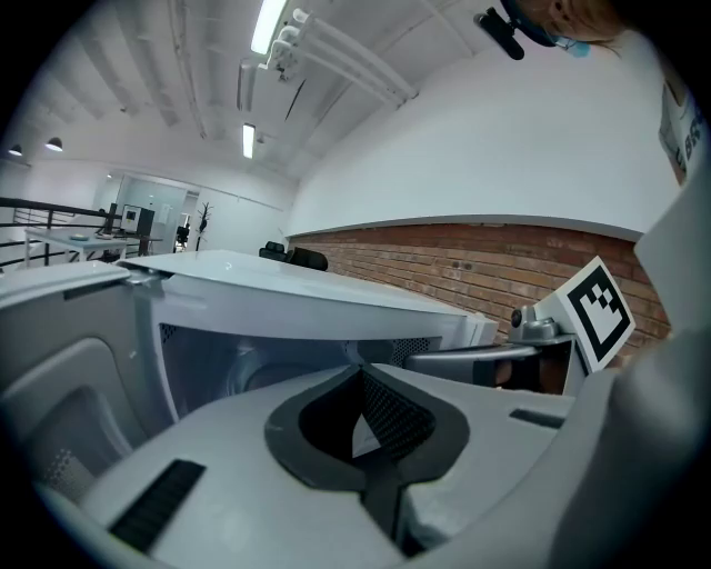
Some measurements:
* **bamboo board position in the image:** not found
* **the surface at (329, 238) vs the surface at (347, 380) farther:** the surface at (329, 238)
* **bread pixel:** not in the image
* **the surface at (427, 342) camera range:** 0.22m
